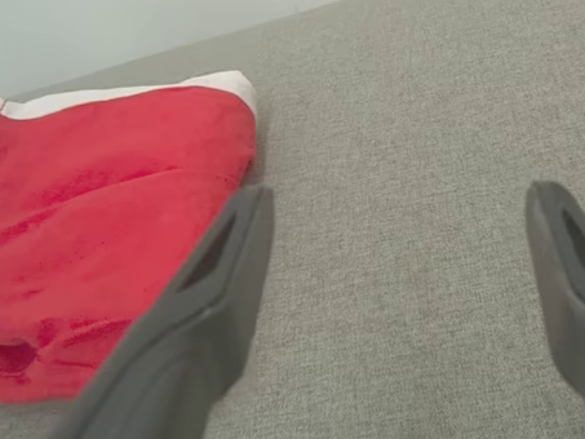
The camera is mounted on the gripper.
Input: the garment seen at x=47, y=229 further than 19 cm from cam
Output: yes
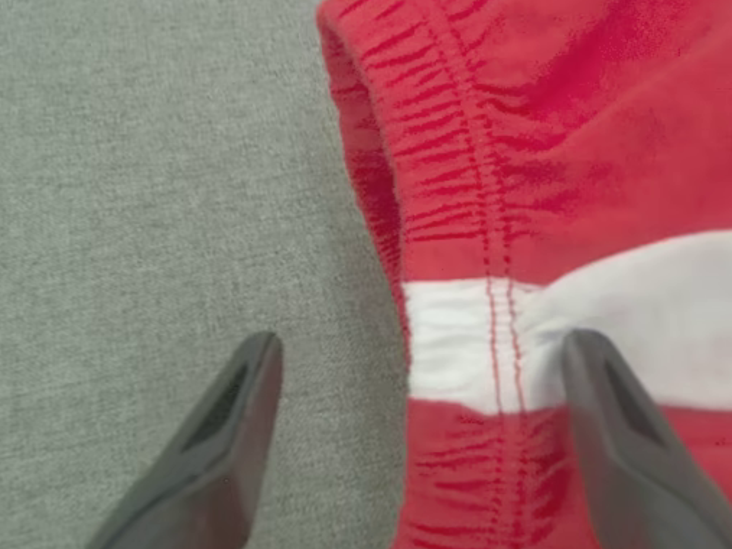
Input: the surface at x=351, y=217 further than 38 cm from cam
Output: no
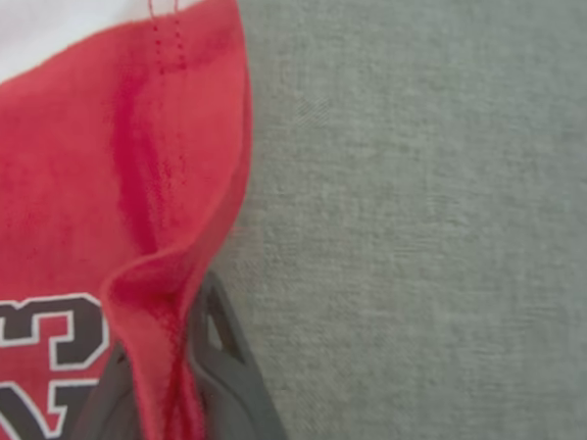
Input: the surface at x=546, y=215 further than 24 cm from cam
Output: no
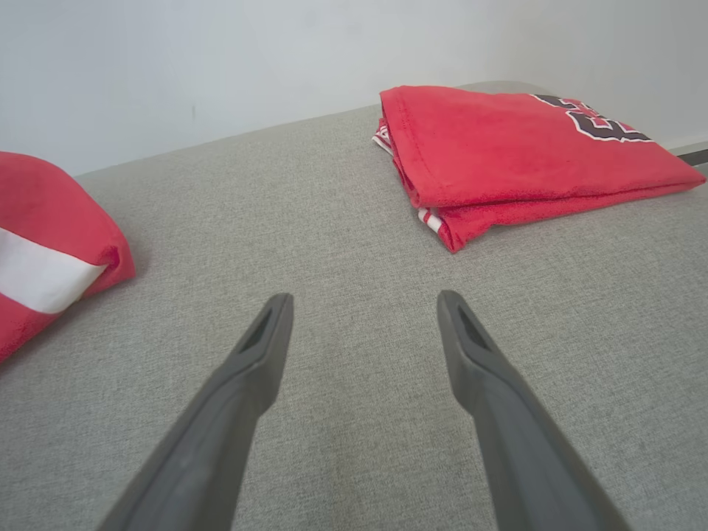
Input: the jersey seen at x=510, y=148 further than 64 cm from cam
Output: no
